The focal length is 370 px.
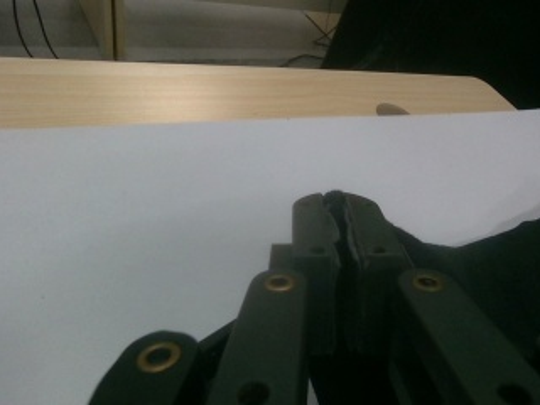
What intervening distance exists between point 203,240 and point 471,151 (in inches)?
10.91

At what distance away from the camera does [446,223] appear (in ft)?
0.843

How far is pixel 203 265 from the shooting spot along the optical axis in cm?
18.6

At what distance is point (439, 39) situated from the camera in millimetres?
1255

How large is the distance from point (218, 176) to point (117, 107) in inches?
4.20

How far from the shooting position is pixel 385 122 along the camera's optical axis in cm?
32.5

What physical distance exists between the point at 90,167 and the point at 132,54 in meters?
1.370

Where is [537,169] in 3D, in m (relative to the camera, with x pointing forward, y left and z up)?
(0.349, -0.271, 0.033)

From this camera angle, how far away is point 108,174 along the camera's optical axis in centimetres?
20.6

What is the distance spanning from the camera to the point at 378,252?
80 millimetres

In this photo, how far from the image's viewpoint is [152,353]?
0.060 m

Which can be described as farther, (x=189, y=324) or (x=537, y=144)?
(x=537, y=144)

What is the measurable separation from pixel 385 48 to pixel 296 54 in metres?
0.570

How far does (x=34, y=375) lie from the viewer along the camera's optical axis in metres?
0.139

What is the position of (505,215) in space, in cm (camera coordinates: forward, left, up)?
(28.5, -19.3, -1.0)

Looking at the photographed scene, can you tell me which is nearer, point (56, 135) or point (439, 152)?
point (56, 135)

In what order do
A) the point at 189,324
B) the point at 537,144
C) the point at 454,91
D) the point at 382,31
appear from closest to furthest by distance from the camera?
1. the point at 189,324
2. the point at 537,144
3. the point at 454,91
4. the point at 382,31

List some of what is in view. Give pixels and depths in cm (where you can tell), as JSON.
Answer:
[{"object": "black cloth", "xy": [530, 279]}, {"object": "wooden strip", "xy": [193, 90], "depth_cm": 31.1}]
